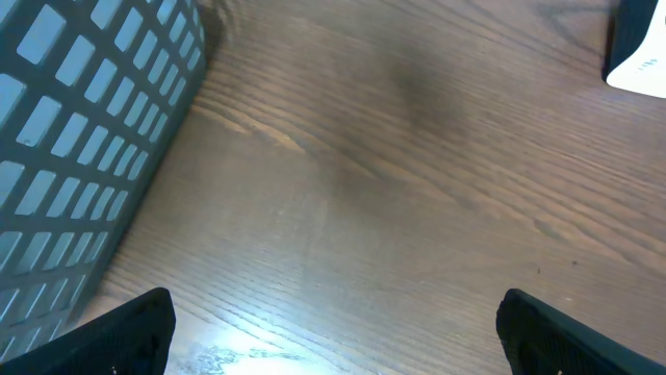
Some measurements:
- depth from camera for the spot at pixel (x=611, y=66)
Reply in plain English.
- I'd estimate 0.360 meters.
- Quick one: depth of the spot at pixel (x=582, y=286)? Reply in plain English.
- Its depth is about 0.330 meters.
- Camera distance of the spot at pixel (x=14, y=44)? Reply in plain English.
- It's roughly 0.144 meters from the lens.
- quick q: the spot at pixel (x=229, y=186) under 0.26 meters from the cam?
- Nope.
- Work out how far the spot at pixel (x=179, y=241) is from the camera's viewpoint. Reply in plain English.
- That's 0.326 meters.
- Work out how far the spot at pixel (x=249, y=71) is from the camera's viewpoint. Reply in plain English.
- Roughly 0.359 meters from the viewpoint.
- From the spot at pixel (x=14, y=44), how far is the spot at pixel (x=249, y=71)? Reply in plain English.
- The distance is about 0.228 meters.
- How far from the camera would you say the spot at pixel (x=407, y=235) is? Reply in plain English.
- That's 0.334 meters.
